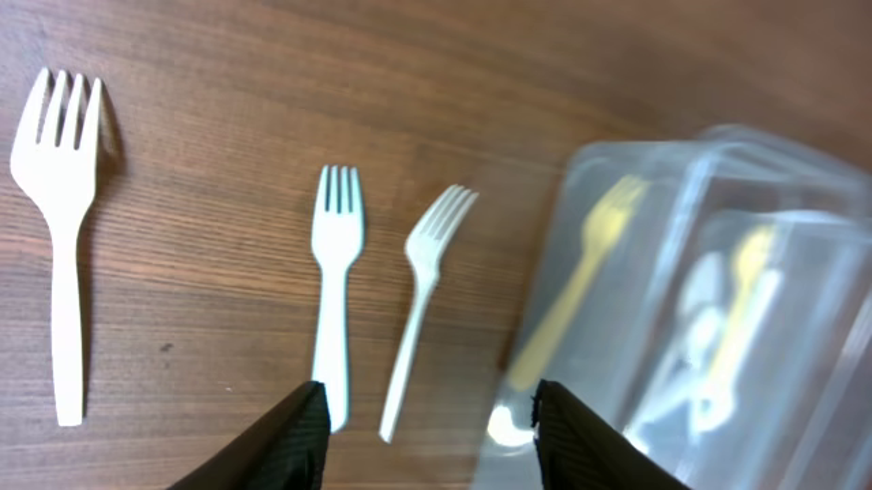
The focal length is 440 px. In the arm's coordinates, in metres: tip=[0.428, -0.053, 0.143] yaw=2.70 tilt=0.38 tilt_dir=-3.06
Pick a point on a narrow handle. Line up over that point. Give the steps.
Narrow handle: pixel (423, 287)
Going straight down, the gripper lands at: (341, 236)
Error right in the picture ≈ 0.047 m
Error up in the picture ≈ -0.037 m
Picture right, in the arm's axes = (cos(yaw), sin(yaw)) = (cos(2.70), sin(2.70)) = (-0.904, 0.427)
Picture up, in the arm's axes = (-sin(yaw), cos(yaw)) = (-0.427, -0.904)
Move = error right * picture right + error up * picture up = 0.047 * (-0.904, 0.427) + (-0.037) * (-0.427, -0.904) = (-0.027, 0.054) m
New position = tip + move = (0.428, -0.053) + (-0.027, 0.054) = (0.401, 0.001) m
Distance to move = sqrt((-0.027)^2 + 0.054^2) = 0.060 m
Lined up to begin with (within 0.02 m)? 0.060 >= 0.02, so no
